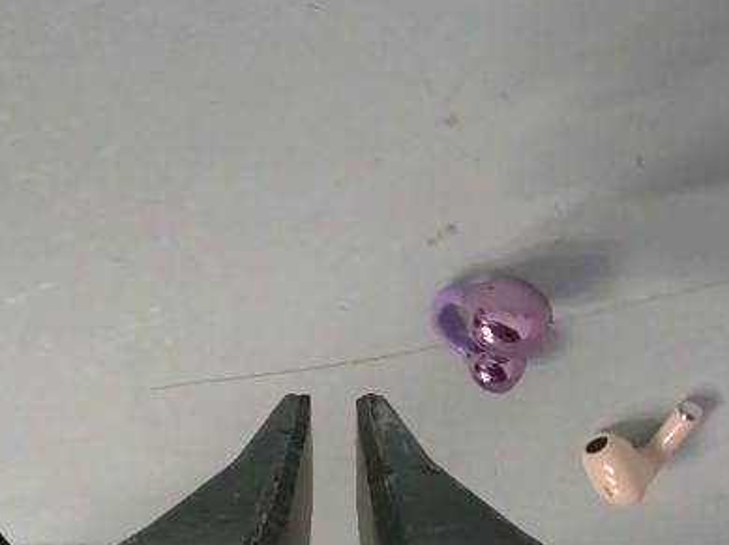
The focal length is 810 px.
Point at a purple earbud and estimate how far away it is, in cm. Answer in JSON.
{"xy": [491, 311], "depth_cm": 17.5}
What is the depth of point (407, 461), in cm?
10.6
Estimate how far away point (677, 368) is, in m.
0.185
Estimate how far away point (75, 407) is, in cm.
23.2
